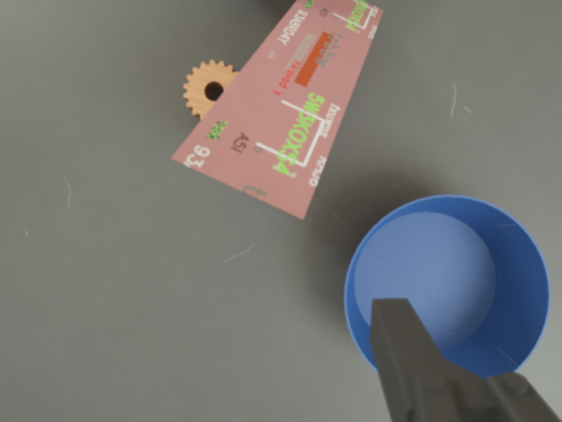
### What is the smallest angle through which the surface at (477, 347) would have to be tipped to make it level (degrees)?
73 degrees

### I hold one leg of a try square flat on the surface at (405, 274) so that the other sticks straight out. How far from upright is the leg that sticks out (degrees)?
0 degrees

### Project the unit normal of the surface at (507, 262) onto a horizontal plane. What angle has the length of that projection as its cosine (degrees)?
16 degrees

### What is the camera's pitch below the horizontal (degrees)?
87 degrees

